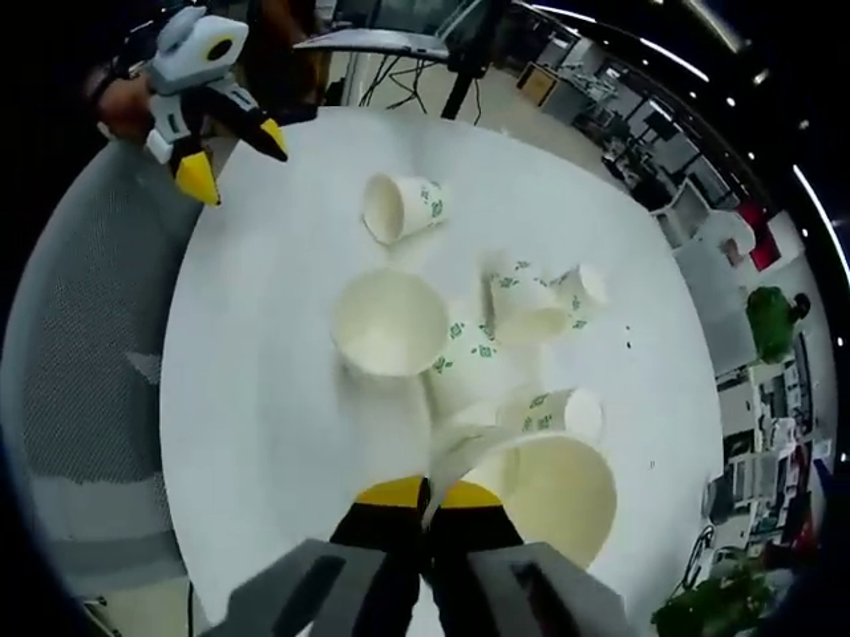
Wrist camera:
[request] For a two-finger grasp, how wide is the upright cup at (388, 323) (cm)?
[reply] about 7.1 cm
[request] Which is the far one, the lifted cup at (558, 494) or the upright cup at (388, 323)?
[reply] the upright cup
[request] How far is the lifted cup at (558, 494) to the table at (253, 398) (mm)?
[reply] about 231 mm
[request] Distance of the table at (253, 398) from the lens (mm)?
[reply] about 198 mm
